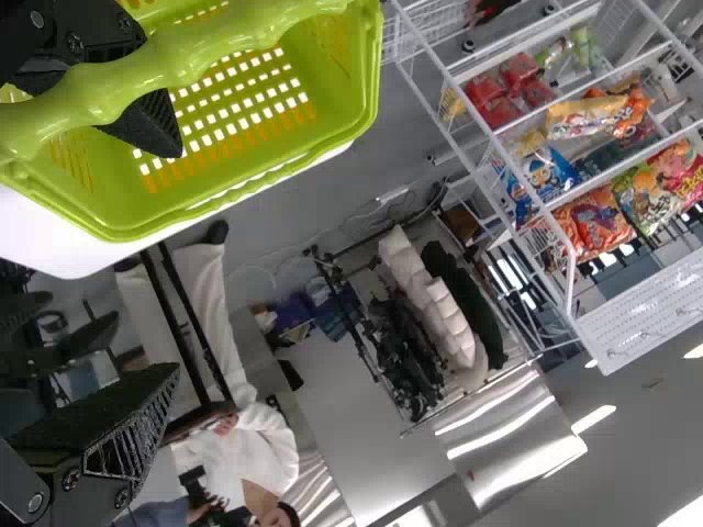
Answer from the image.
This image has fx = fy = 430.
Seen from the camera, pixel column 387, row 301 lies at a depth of 306.3 cm.
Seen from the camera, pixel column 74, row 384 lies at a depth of 226.8 cm.
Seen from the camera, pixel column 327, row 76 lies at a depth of 39.1 cm.
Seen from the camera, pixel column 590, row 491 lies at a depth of 353.6 cm.
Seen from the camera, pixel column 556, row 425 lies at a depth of 347.9 cm.
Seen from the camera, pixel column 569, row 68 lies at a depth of 164.2 cm.
